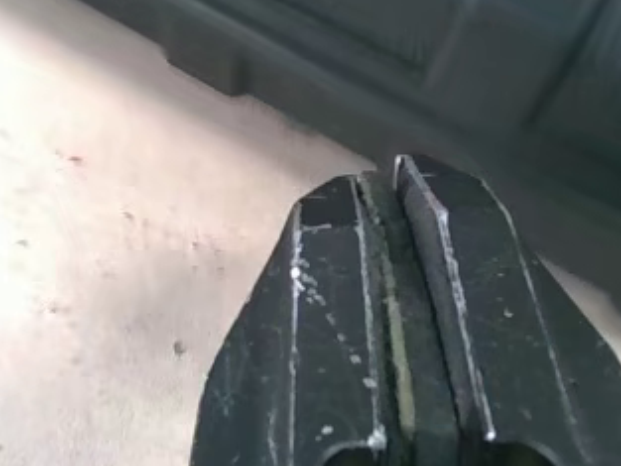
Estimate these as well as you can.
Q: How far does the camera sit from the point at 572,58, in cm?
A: Depth: 11 centimeters.
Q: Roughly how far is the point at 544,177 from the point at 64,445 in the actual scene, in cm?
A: 8 centimeters or so.
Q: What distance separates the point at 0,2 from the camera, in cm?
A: Around 15 centimeters.
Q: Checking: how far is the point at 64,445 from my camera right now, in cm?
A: 12 centimeters, roughly.
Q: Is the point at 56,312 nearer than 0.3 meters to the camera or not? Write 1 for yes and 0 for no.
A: 1
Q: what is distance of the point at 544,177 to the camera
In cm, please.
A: 12 centimeters or so.
